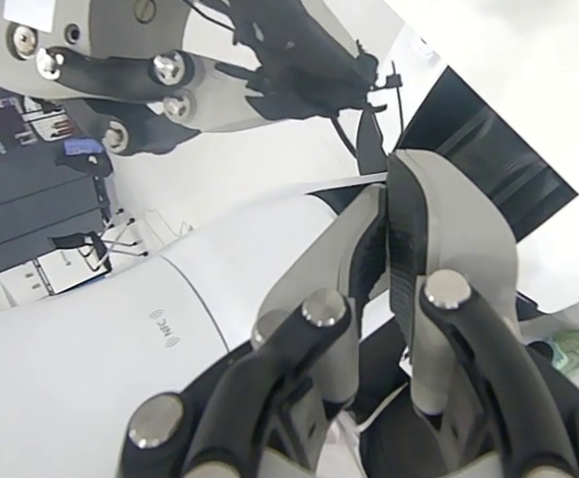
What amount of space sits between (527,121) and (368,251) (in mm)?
284

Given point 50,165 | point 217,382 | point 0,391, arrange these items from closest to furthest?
1. point 217,382
2. point 0,391
3. point 50,165

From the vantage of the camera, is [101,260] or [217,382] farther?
[101,260]

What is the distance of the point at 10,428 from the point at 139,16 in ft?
1.259

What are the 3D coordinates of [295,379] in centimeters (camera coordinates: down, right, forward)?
(2.2, 0.2, 7.7)

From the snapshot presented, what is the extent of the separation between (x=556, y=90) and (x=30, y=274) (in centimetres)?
594.1

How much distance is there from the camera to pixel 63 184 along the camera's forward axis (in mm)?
4772

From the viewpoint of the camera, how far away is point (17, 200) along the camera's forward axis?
4.721m

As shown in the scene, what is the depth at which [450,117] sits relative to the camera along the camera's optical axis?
0.806 meters

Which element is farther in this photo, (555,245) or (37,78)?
(555,245)

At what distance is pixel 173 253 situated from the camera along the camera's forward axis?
21.32 inches

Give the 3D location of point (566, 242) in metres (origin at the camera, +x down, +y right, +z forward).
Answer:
(0.007, 0.459, 0.678)

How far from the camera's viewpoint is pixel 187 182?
11.355 feet

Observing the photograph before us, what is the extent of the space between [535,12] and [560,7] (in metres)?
0.018

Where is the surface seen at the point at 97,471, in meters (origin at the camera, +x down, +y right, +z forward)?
(0.181, -0.144, 0.433)

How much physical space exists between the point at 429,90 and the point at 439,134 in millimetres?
106

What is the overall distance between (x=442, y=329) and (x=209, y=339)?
0.419 meters

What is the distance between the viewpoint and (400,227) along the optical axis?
0.112 m

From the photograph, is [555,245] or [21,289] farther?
[21,289]

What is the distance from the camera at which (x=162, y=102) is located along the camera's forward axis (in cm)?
13.6

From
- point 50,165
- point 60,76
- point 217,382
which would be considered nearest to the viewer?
point 217,382

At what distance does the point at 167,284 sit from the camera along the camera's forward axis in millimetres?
506

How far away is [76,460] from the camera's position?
429 mm
